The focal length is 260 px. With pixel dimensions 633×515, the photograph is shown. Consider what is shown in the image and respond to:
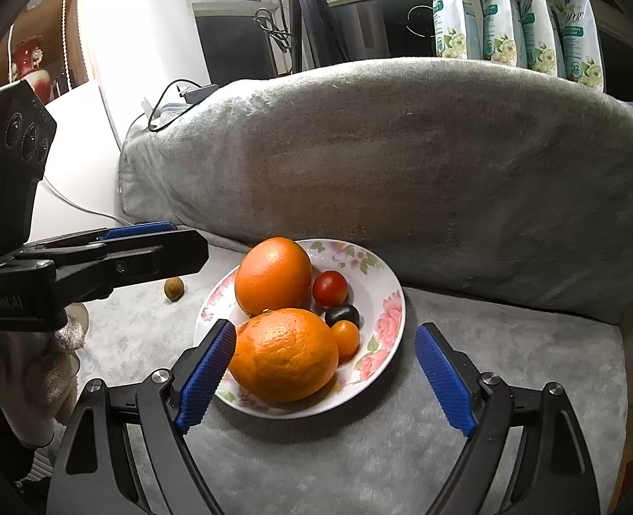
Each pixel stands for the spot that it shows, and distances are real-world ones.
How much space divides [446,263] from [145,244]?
0.217m

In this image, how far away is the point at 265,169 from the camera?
22.8 centimetres

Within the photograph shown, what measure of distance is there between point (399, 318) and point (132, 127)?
0.630 meters

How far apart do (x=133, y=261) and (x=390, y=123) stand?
0.170m

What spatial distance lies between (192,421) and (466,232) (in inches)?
8.16

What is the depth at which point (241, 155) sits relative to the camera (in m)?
0.228

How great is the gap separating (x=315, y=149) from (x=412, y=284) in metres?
0.155

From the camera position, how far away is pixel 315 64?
2.777ft

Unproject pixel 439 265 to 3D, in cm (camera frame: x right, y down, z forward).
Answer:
(10.8, 0.7, 21.0)

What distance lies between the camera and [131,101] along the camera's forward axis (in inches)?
15.63

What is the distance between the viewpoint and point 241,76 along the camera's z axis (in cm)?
74.0

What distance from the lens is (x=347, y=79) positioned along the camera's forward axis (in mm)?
151

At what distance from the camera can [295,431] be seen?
0.152 m

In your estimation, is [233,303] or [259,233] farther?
[259,233]

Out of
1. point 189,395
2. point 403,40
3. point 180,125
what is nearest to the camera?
point 189,395

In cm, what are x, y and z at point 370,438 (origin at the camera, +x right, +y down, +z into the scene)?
(3.5, 12.0, 13.8)

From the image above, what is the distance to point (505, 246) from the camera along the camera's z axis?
163 millimetres

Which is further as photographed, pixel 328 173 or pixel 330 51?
pixel 330 51

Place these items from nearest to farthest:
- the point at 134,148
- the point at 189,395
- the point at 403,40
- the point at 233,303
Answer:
1. the point at 189,395
2. the point at 233,303
3. the point at 134,148
4. the point at 403,40

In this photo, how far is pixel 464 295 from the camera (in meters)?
0.209

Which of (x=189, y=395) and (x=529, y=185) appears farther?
(x=529, y=185)

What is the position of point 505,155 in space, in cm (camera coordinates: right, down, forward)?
(12.3, -6.7, 12.6)

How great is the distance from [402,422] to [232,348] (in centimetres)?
12.2
